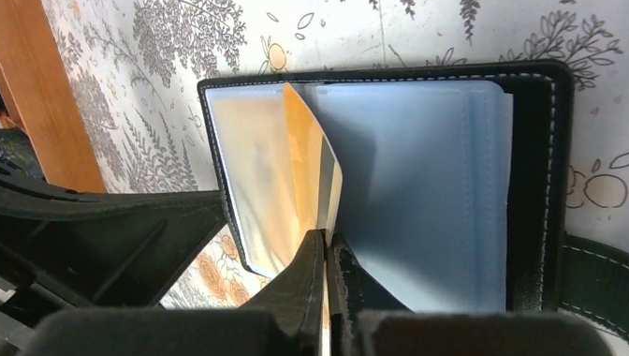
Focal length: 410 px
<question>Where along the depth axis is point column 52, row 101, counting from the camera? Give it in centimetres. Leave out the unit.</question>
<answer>40.1</answer>
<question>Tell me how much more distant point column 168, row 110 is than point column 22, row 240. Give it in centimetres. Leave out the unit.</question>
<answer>6.8</answer>
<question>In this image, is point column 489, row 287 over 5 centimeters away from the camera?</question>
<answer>yes</answer>
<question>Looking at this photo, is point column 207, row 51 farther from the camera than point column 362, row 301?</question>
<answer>yes</answer>
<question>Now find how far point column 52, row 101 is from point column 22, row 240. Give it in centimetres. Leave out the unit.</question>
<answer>27.3</answer>
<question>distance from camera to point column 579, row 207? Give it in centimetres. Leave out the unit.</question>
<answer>9.1</answer>
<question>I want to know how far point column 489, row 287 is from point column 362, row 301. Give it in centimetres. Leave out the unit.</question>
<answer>4.4</answer>
